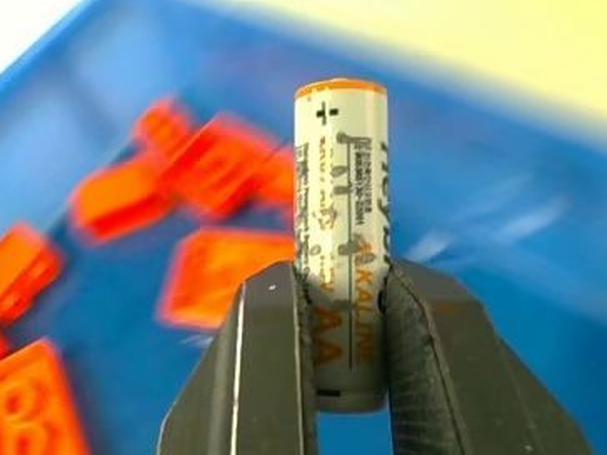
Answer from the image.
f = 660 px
Input: What is the depth value of point (307, 432)? Measure in m. Reply in plain English.
Output: The photo places point (307, 432) at a depth of 0.062 m.
Input: Estimate the depth separation of point (174, 127) relative to point (364, 89). Measure in m. Reply in plain English.
Output: The distance from the camera to point (174, 127) exceeds that to point (364, 89) by 0.142 m.
Input: Work out how far point (14, 355) is from the camera's viewpoint. Measure in m. Reply in plain English.
Output: Measured from the camera, point (14, 355) is 0.207 m away.
Input: Point (431, 430) and point (331, 284): which is further from the camera? Reply in plain English.
Output: Between point (431, 430) and point (331, 284), the greater distance from the camera belongs to point (331, 284).
Input: Point (174, 127) from point (14, 355), distance? Measure in m. Reply in plain English.
Output: The Euclidean distance from point (174, 127) to point (14, 355) measures 0.098 m.
Input: How far apart, point to point, are point (364, 89) and point (307, 432)? Measure in m. Reply in plain English.
Output: A string stretched from point (364, 89) to point (307, 432) would measure 0.054 m.
